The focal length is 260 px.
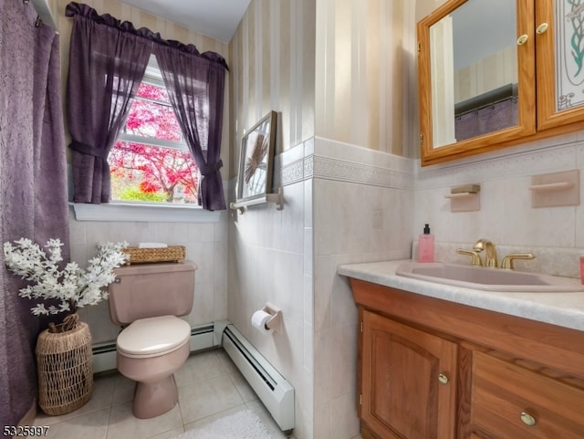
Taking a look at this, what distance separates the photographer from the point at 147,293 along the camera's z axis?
1707mm

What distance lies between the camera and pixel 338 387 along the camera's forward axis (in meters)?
1.23

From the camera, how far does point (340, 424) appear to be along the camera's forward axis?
124 centimetres

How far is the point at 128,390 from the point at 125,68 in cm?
220

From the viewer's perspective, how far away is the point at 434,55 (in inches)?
53.7

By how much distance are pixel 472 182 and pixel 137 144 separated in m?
2.30

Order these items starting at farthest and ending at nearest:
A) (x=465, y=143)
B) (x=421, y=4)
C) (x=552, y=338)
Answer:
(x=421, y=4), (x=465, y=143), (x=552, y=338)

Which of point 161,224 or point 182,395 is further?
point 161,224

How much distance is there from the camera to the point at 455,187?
1.33 metres

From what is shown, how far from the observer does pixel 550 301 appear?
638mm

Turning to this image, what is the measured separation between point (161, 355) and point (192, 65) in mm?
2111

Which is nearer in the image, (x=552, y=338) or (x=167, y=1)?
(x=552, y=338)

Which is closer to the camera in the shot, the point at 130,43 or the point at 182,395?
the point at 182,395

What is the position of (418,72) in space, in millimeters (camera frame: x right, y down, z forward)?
(700, -814, 1427)

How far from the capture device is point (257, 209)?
5.67ft

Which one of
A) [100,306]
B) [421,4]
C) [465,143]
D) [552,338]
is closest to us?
[552,338]

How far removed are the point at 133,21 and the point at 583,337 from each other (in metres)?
2.91

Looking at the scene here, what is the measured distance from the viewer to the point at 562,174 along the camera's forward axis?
0.99 m

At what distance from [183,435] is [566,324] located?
62.9 inches

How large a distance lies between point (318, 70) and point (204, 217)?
1478 mm

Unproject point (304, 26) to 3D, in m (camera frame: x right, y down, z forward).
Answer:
(0.06, -0.96, 1.28)

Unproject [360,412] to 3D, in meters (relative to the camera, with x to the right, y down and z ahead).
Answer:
(0.33, 0.92, 1.24)

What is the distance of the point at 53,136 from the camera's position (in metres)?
1.57
